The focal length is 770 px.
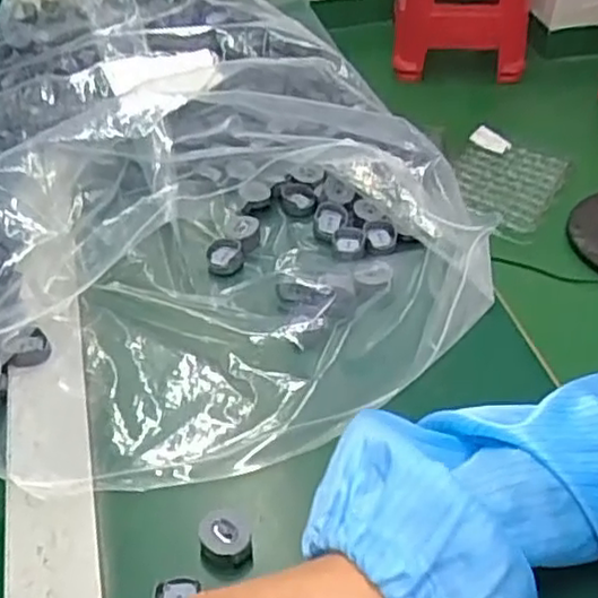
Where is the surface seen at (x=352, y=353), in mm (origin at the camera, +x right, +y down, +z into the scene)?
(34, 36, 494)

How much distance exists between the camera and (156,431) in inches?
18.26

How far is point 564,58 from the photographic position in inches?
97.34

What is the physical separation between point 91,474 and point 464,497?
0.234m

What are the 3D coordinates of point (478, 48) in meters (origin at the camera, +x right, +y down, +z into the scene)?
(0.533, -0.735, 2.329)

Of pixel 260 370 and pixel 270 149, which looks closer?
pixel 260 370

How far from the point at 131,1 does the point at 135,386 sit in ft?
1.367

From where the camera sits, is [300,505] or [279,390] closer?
[300,505]

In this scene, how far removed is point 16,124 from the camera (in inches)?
26.17

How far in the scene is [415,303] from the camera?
0.535 m

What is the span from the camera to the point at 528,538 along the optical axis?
1.103 feet

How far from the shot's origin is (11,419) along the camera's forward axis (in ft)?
1.541

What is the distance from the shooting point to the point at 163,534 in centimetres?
40.8

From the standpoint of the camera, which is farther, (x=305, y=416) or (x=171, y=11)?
(x=171, y=11)

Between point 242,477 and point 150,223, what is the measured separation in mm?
224

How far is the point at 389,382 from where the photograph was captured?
486mm

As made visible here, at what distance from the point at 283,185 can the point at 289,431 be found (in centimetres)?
25.0

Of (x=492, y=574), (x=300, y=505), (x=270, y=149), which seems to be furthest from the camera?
(x=270, y=149)

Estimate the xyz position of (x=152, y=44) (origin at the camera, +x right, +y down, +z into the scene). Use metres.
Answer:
(-0.132, -0.227, 0.717)

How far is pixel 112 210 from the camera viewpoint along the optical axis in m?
0.622

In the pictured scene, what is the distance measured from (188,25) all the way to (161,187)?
212mm

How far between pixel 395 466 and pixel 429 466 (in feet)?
0.050

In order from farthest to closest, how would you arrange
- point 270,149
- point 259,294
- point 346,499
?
point 270,149, point 259,294, point 346,499
